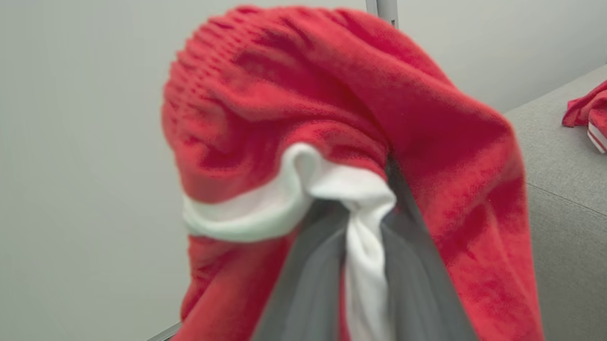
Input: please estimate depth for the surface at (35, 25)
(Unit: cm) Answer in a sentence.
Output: It's 50 centimetres away.
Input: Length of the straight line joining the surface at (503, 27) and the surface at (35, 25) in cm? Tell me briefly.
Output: Close to 95 centimetres.
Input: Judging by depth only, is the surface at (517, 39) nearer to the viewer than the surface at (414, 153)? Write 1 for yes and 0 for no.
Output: 0
